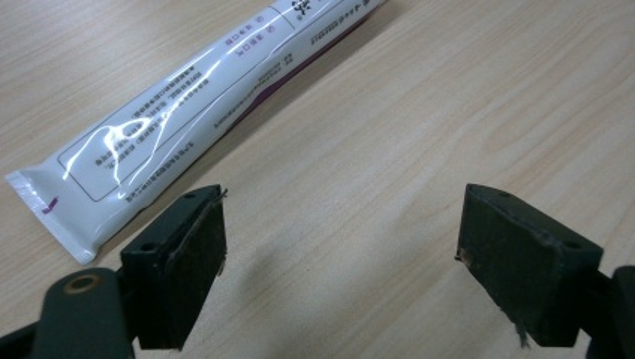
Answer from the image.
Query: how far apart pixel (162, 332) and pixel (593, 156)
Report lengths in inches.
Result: 6.5 in
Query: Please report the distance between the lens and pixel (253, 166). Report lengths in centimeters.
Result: 13.9 cm
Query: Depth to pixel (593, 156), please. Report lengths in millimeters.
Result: 132 mm
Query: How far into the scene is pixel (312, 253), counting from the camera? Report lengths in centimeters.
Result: 12.1 cm
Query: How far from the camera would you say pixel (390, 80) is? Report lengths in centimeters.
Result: 15.6 cm
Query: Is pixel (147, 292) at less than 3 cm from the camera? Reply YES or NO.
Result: NO
